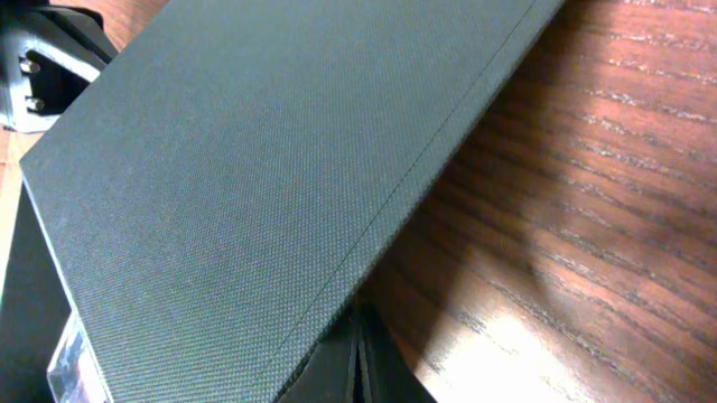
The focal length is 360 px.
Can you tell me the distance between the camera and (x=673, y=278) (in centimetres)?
8.6

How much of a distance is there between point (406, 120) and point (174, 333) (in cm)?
8.2

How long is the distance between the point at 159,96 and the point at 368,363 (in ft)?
0.45

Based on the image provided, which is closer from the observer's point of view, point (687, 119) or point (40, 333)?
point (687, 119)

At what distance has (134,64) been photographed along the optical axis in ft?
0.56

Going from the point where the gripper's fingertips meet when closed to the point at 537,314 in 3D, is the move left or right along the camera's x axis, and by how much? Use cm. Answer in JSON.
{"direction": "right", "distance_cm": 5.2}

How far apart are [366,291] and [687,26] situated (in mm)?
121

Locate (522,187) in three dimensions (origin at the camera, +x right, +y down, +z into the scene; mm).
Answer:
(50, -4, 108)

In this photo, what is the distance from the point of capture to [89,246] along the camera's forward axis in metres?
0.12

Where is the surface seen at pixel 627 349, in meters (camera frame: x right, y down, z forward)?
(0.068, 0.038, 0.090)

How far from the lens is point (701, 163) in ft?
0.28

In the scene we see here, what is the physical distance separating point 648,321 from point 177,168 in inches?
5.62

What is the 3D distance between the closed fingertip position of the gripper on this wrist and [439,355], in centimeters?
4.2

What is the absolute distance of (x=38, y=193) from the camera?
6.05 inches

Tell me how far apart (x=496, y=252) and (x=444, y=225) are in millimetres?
19

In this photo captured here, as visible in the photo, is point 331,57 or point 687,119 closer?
point 687,119

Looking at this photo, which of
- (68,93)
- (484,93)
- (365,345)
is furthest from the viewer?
(68,93)

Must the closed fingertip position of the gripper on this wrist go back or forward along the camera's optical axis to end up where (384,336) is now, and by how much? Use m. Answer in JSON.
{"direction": "back", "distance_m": 0.022}

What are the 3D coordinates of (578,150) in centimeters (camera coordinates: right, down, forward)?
(6.1, -1.4, 9.9)

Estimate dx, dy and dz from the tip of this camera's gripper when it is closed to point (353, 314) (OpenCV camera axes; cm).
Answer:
(0.0, -0.9, -1.1)

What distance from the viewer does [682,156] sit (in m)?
0.09

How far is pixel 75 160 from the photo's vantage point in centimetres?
15.3

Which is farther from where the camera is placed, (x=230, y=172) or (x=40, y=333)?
(x=40, y=333)

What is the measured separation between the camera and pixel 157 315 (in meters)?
0.10

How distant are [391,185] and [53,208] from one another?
0.461 ft

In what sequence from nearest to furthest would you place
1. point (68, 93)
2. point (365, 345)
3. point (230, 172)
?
point (365, 345)
point (230, 172)
point (68, 93)

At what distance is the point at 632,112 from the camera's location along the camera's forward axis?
0.09 metres
